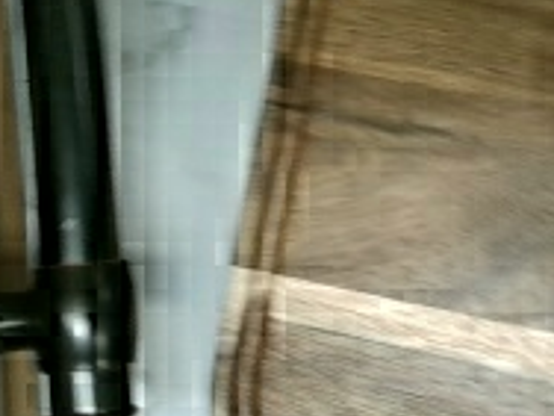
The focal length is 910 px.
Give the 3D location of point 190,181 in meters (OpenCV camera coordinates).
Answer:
(-0.030, -0.009, 0.327)

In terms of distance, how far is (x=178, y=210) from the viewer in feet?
1.074

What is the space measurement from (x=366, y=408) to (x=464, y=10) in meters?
0.137

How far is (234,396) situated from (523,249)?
0.351ft

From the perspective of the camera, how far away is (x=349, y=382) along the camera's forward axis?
0.303 meters

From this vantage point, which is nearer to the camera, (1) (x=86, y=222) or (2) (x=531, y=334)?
(1) (x=86, y=222)

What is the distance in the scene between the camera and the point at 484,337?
296 millimetres

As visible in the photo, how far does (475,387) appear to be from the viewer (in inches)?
11.64

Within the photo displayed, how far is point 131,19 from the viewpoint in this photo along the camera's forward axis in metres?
0.334

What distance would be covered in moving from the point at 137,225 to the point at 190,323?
0.128 ft

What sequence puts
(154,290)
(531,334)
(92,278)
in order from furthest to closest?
1. (154,290)
2. (531,334)
3. (92,278)

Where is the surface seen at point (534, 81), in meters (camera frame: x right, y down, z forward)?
(0.086, -0.043, 0.296)

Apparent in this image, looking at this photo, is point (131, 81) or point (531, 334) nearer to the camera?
point (531, 334)

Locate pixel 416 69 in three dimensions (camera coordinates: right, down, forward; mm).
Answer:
(47, -47, 303)

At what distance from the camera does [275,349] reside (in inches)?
12.09

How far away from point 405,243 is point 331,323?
0.036 meters

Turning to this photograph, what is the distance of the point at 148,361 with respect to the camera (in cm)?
32.7

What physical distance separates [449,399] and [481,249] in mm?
50

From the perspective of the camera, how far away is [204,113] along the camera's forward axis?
0.327m

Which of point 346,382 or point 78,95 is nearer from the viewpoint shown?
point 78,95

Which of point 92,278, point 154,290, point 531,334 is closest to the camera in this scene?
point 92,278

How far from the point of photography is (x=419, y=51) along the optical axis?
0.994 feet

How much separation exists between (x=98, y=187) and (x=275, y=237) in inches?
2.97
